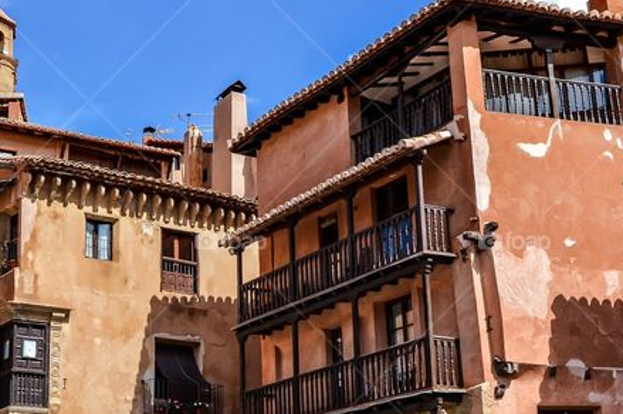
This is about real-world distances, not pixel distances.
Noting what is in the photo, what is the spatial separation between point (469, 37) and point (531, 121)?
201cm

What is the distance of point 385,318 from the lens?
22.9m

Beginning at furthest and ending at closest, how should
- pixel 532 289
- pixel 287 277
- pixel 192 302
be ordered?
pixel 192 302 > pixel 287 277 > pixel 532 289

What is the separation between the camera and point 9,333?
2695 cm

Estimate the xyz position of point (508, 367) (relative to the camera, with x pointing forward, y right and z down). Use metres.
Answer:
(19.61, 3.47, 2.86)

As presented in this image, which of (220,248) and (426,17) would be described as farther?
(220,248)

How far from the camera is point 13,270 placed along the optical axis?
89.2 feet

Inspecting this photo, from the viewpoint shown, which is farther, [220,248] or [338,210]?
[220,248]

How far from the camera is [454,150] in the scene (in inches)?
842

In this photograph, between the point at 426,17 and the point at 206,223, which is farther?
the point at 206,223

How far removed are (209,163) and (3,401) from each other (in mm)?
14905

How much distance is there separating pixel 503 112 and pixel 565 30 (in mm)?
2429

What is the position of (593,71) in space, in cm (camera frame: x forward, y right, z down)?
(2342, 578, -277)

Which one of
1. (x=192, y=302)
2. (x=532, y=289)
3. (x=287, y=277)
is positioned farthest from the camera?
(x=192, y=302)

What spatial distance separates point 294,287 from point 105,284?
6.82m

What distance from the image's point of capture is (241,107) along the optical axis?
117 feet

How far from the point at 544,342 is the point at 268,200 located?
9.75m

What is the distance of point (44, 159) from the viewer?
2773cm

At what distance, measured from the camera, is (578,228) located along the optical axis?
21.3 metres

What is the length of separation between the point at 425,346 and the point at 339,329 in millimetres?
4081

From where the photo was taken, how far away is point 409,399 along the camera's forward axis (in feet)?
65.3

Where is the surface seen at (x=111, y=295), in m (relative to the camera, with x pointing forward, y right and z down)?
(28.45, -5.28, 2.34)

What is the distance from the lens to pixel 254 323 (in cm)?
2472
